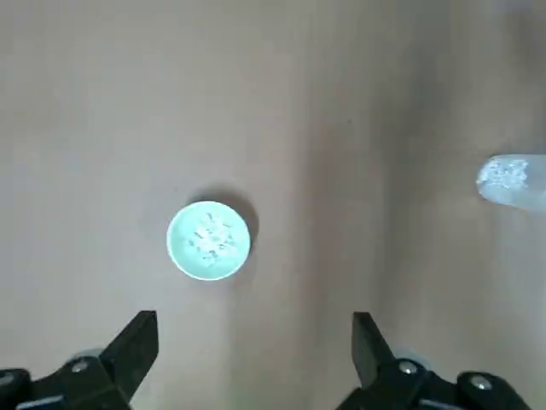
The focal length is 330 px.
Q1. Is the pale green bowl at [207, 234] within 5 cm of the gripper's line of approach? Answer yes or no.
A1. No.

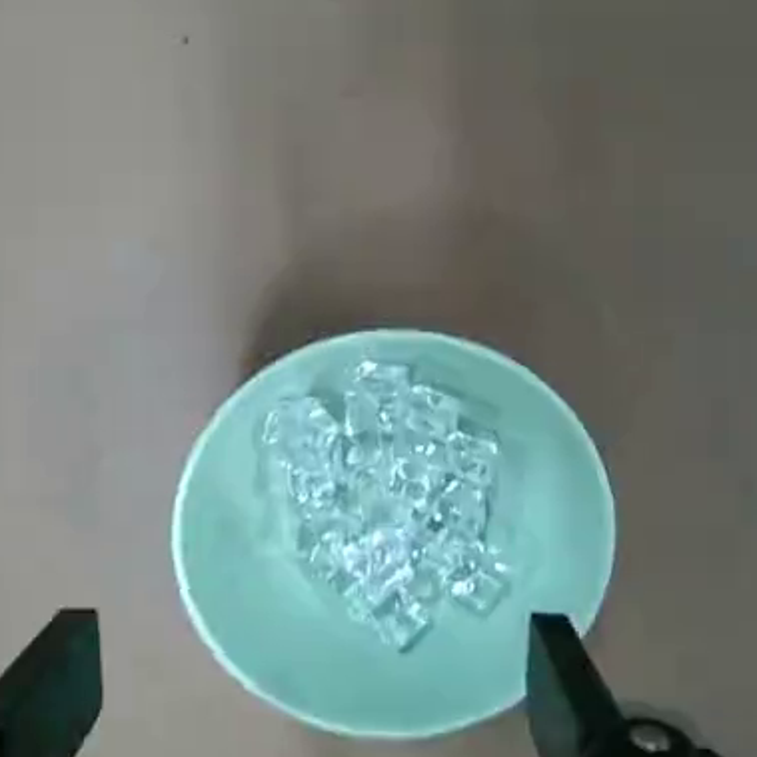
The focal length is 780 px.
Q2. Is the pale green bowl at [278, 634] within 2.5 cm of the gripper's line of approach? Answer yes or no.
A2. No.

